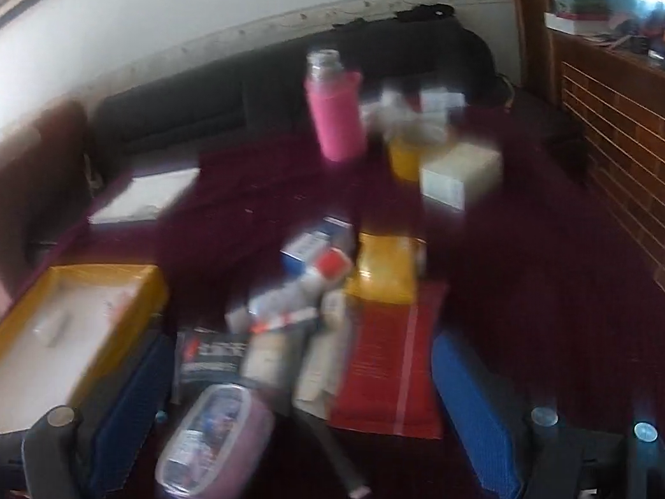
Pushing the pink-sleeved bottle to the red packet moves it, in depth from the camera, closer
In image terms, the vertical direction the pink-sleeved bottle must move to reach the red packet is down.
